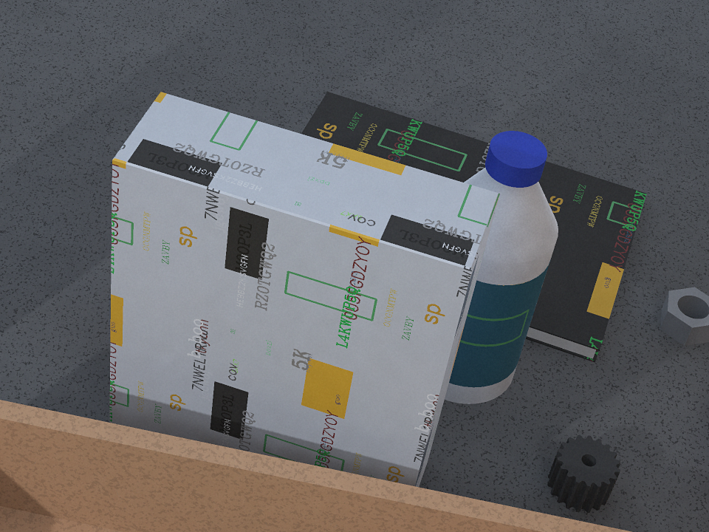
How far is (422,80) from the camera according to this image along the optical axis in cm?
102.6

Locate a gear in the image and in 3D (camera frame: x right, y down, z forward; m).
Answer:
[583, 473], at (0.124, 0.112, 0.750)

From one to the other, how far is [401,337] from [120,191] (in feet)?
0.470

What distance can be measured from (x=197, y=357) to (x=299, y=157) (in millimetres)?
121

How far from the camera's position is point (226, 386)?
2.277ft

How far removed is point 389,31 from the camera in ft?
3.496

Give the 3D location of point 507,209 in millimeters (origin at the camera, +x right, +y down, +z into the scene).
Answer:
(79, -29, 720)

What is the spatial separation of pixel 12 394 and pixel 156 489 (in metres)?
0.133

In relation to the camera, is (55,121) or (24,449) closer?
(24,449)

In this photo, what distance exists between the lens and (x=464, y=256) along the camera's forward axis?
23.59 inches

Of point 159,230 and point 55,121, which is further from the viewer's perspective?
point 55,121

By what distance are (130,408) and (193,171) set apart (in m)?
0.170

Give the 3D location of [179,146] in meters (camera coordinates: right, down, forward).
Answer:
(-0.079, -0.054, 0.627)

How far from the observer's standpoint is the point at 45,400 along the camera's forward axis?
769 millimetres

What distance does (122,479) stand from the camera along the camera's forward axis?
0.680 m

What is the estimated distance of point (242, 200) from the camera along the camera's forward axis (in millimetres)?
608

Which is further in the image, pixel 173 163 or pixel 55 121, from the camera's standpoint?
pixel 55 121

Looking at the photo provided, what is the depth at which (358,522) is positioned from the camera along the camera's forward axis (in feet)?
2.212
